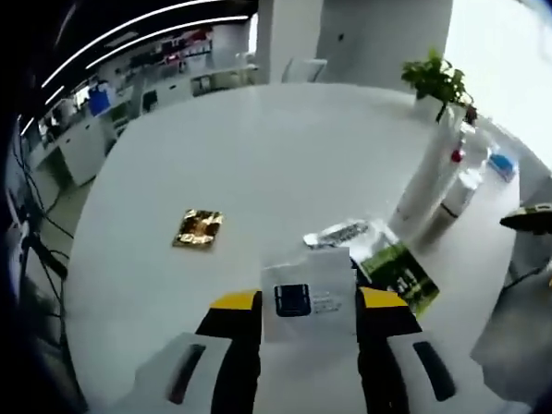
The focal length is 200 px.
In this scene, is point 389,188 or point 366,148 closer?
point 389,188

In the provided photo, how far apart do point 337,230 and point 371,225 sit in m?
0.053

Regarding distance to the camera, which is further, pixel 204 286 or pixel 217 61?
pixel 217 61

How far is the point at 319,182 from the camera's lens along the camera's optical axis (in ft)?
1.047

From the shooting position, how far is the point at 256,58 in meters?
2.215

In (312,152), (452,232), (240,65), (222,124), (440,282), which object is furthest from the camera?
(240,65)

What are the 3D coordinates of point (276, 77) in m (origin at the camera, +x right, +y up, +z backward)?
(-0.044, 1.735, -2.214)

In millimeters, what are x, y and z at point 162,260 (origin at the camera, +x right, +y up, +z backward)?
(-155, -69, -225)

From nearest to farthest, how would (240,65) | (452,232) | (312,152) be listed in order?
(452,232) → (312,152) → (240,65)

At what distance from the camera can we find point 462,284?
0.166 metres

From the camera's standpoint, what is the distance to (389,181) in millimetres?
322

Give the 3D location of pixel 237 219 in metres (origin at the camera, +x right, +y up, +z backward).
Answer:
(-0.054, -0.017, -0.270)

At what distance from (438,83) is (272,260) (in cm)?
98.7

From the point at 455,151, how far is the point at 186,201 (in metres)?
0.401

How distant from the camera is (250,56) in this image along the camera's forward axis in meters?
3.308

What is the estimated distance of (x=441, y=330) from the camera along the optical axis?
0.134 meters

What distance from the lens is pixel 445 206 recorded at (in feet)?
0.524

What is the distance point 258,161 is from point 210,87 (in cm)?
433.8

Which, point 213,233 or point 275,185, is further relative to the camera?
point 275,185

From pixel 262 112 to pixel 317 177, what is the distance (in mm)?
367

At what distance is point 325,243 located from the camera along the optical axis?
0.234 m

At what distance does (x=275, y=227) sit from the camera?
0.259 meters

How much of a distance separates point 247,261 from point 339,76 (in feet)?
10.558
